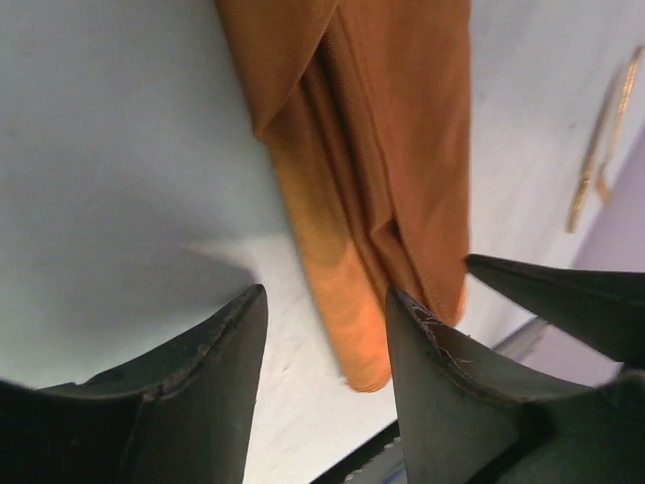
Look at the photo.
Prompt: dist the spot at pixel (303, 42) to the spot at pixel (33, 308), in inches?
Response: 3.4 in

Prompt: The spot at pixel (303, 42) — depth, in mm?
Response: 101 mm

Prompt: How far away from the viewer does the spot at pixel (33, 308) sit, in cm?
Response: 9.7 cm

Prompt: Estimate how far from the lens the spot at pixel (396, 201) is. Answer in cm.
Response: 16.1 cm

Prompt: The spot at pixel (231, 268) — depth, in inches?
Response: 5.4 in

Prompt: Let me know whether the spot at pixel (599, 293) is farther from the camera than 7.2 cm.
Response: yes

